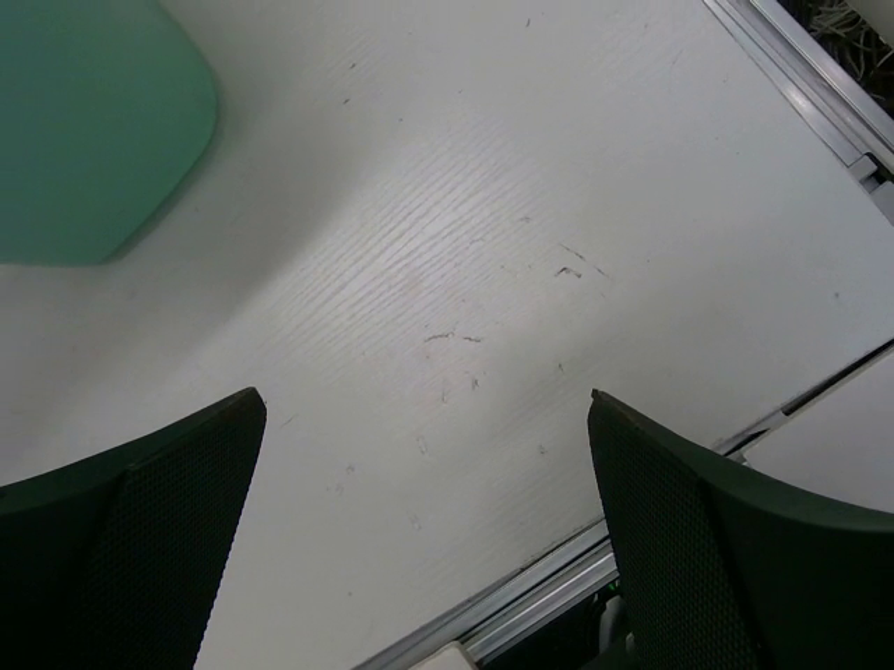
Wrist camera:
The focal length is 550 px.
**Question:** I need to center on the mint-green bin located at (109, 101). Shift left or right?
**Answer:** Left

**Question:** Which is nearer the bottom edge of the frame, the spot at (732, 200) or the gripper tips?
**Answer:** The gripper tips

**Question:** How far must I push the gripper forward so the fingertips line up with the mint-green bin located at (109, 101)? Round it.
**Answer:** Around 8 inches

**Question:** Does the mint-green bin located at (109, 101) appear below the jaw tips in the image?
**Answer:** No

